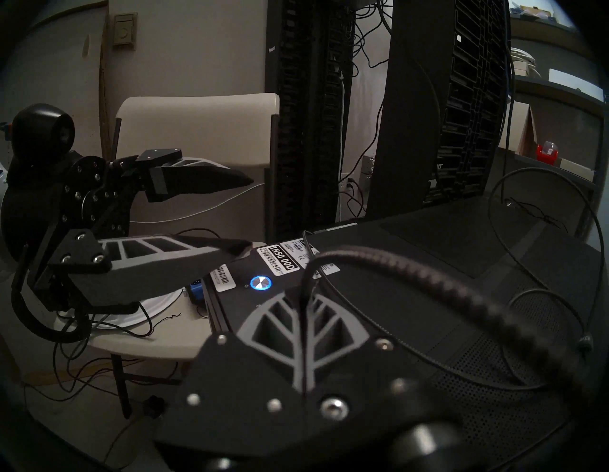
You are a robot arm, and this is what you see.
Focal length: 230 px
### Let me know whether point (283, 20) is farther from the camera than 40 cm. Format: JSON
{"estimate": true}

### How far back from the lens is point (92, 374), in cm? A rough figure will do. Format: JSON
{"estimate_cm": 64}

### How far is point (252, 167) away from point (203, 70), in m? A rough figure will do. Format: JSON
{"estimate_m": 0.49}

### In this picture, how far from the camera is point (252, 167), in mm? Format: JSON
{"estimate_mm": 647}

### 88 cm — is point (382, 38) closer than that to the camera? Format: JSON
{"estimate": false}

